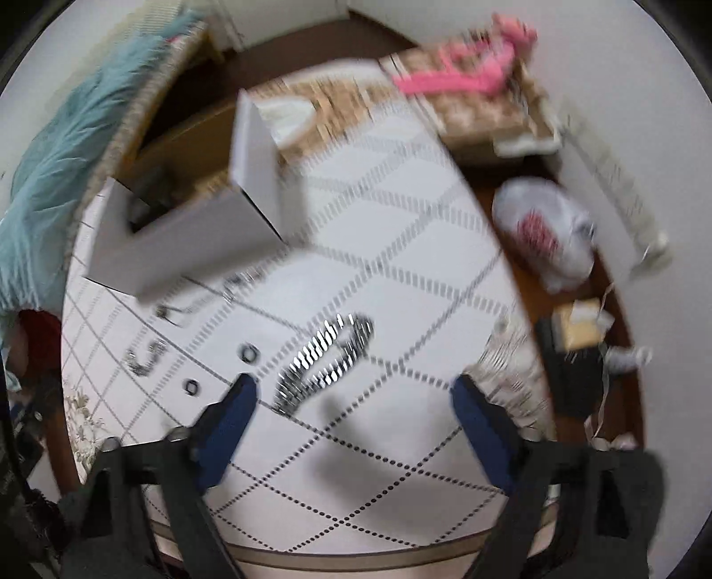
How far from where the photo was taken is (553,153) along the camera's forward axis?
51.8 cm

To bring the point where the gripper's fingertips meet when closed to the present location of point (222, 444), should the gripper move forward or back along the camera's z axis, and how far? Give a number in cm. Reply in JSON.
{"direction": "back", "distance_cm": 5.4}

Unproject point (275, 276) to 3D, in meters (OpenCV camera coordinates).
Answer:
(-0.057, -0.019, 0.192)

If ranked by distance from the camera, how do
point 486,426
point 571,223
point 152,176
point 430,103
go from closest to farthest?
point 486,426 < point 152,176 < point 571,223 < point 430,103

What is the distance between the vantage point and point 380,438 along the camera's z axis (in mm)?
153

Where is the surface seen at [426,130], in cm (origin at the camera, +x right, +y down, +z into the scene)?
(6.7, -15.8, 21.0)

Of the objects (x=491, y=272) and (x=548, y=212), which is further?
(x=548, y=212)

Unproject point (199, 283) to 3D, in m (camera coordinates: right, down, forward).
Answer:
(-0.129, -0.016, 0.203)

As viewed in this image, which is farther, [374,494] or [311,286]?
[311,286]

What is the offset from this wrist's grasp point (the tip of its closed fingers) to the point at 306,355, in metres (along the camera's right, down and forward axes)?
(-0.032, -0.003, 0.044)

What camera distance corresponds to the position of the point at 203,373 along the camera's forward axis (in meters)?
0.182

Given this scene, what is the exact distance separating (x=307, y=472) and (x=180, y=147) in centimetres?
29.4

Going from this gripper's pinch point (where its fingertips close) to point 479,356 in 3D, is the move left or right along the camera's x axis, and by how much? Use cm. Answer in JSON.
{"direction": "right", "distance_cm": 7.7}

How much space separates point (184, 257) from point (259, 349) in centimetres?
9.5

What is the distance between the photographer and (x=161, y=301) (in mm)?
206

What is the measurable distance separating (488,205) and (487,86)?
0.337 metres

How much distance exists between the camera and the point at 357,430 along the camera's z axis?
156mm

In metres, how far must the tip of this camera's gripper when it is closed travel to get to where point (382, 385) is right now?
0.038

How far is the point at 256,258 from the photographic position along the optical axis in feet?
0.652

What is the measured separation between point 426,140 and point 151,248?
24.0 cm

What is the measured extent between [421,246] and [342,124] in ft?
0.503

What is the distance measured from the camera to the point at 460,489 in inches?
5.31

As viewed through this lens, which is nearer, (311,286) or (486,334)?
(486,334)

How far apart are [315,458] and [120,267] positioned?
0.209m

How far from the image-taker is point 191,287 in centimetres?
20.3

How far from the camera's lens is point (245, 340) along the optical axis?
18.3 centimetres

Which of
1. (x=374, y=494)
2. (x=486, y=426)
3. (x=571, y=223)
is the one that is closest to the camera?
(x=486, y=426)
